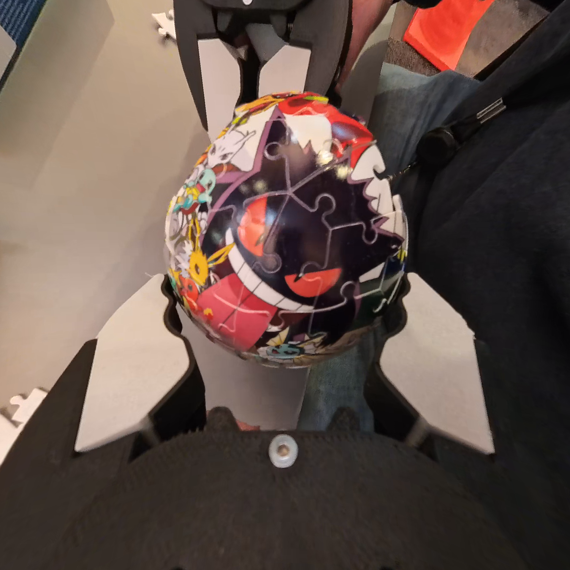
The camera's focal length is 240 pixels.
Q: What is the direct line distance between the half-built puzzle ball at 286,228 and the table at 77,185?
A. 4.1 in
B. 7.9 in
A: B
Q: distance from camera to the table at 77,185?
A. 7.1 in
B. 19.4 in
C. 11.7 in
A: A
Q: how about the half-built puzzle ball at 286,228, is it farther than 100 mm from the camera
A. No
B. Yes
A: A
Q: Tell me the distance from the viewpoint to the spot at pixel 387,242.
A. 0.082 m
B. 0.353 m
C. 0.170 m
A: A
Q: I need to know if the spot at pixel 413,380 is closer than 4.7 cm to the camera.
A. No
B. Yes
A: A
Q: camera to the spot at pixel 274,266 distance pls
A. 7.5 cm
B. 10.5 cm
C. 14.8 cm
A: A
